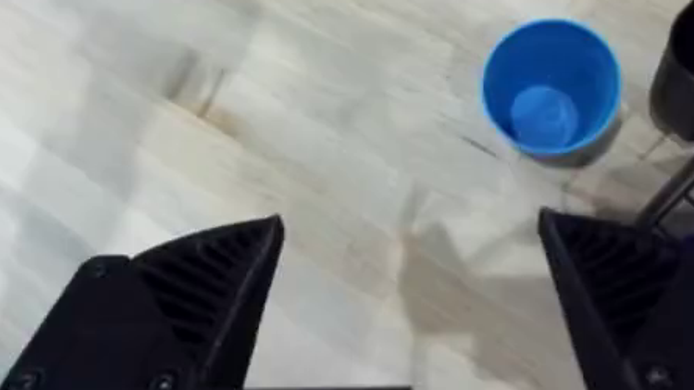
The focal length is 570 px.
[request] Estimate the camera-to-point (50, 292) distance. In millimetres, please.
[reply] ~511 mm.
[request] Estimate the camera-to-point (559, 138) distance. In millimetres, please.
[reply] ~396 mm.
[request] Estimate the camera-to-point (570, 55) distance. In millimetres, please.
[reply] ~341 mm.
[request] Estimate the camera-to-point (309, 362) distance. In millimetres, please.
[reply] ~440 mm.
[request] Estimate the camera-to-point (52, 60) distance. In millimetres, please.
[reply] ~529 mm.
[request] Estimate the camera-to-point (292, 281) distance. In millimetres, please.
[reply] ~448 mm.
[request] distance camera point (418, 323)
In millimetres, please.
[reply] ~418 mm.
